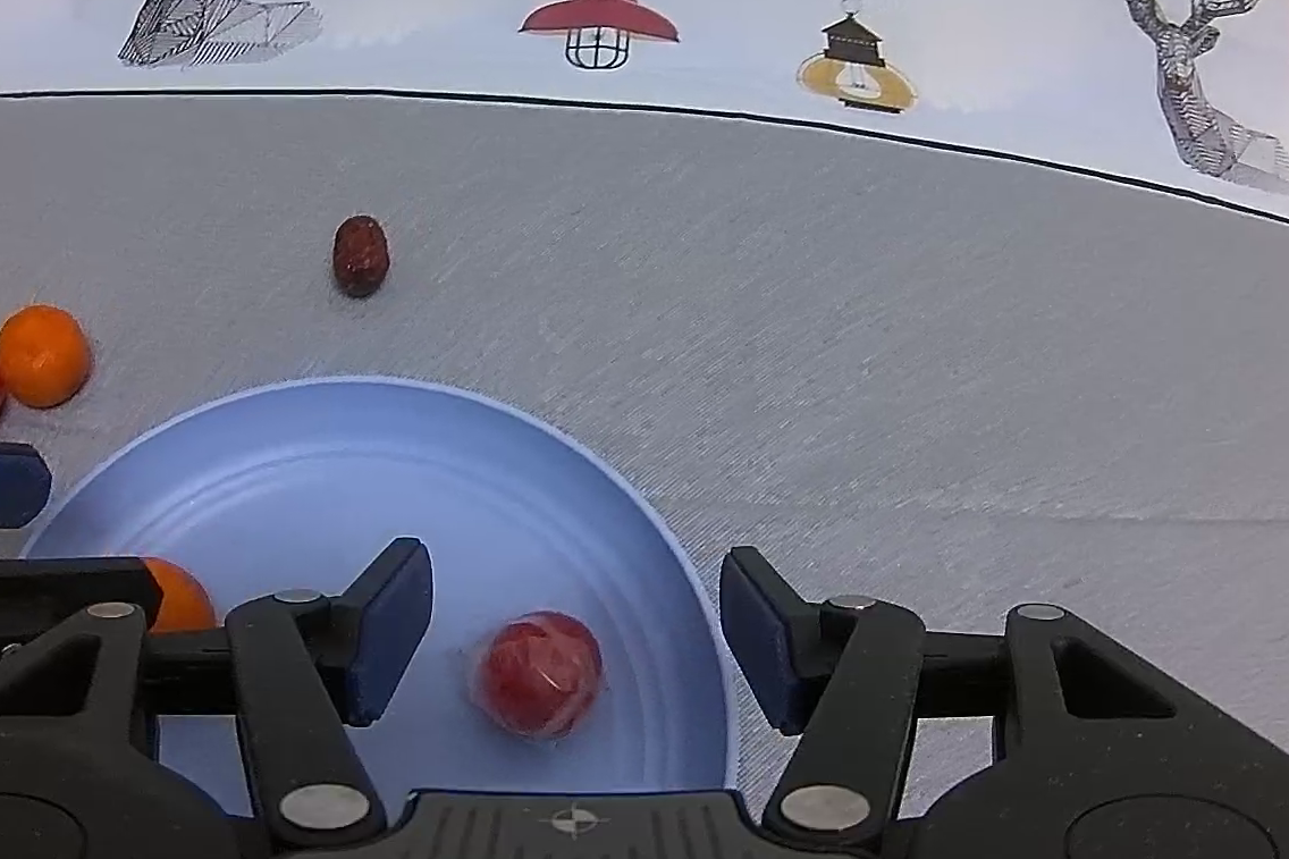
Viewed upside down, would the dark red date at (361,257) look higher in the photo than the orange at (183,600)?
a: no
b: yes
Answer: a
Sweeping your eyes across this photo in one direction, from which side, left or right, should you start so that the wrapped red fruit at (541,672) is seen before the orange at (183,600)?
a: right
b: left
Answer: a
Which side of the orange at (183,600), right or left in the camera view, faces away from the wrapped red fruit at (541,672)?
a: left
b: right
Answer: a
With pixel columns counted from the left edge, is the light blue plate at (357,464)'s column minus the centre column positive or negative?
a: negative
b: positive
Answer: a
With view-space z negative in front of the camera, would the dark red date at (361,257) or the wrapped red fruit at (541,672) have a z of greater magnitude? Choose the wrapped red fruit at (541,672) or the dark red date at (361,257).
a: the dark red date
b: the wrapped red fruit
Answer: a
